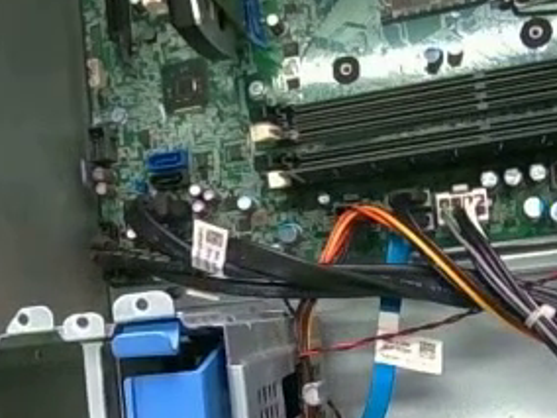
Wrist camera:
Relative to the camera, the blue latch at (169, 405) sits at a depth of 0.198 meters.
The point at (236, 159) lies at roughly 0.349 meters from the camera.
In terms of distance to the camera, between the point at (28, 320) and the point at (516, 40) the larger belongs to the point at (516, 40).
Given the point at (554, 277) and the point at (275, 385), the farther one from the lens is the point at (554, 277).
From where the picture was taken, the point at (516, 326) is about 0.266 meters away.
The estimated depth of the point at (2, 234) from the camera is 0.266 meters.
